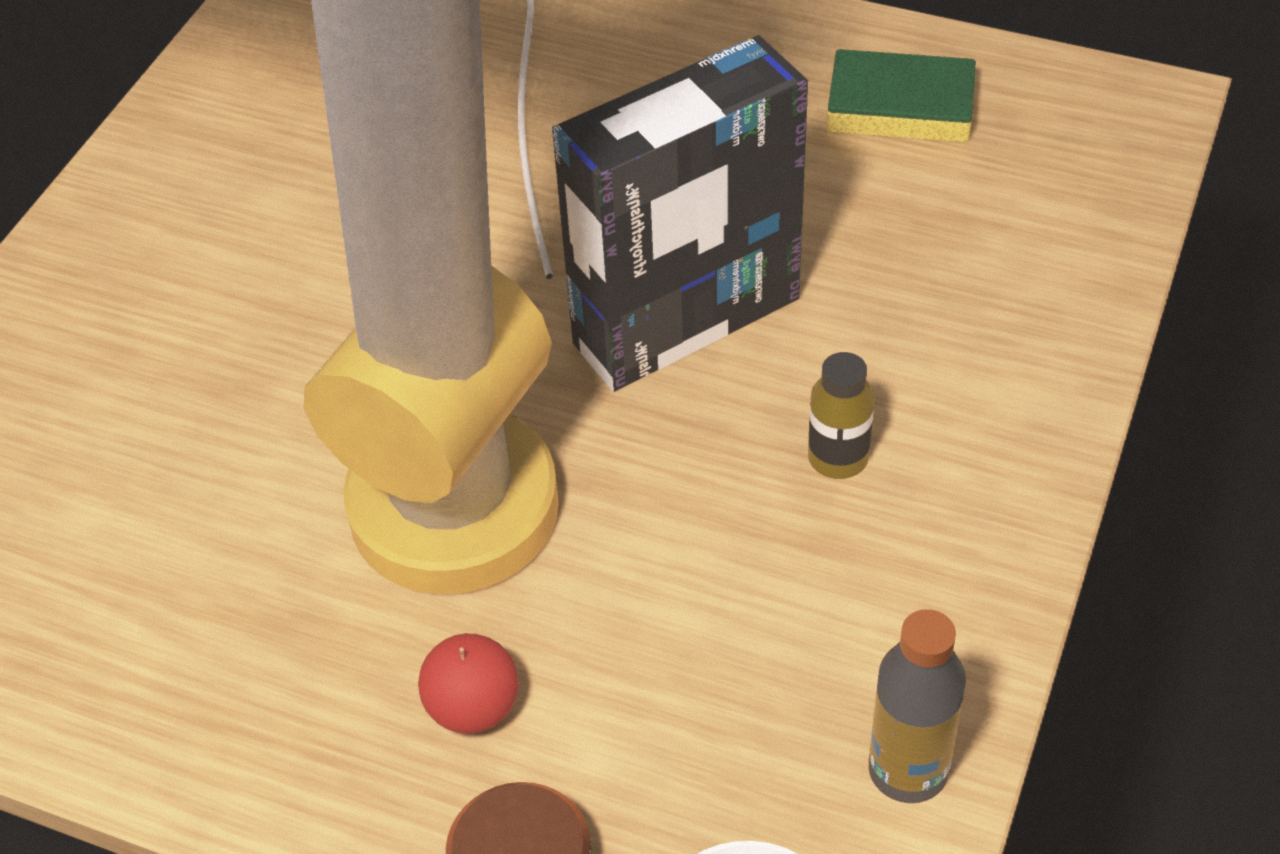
> Distance of the box at [683, 209] relative to the bottle at [841, 417]? (in feet) Tell me briefly.
Around 0.6 feet, point to point.
> Which object has the greater depth, the sponge at [901, 95] or the box at [683, 209]? Answer in a sentence.
The sponge lies farther out.
> For a 1.1 feet opening, is the box at [683, 209] narrow enough?
yep
> Quick question, how long is the sponge at [901, 95]? (in feet) Tell me briefly.
Maybe 0.4 feet.
> is the bottle at [841, 417] thinner than 0.2 feet across
yep
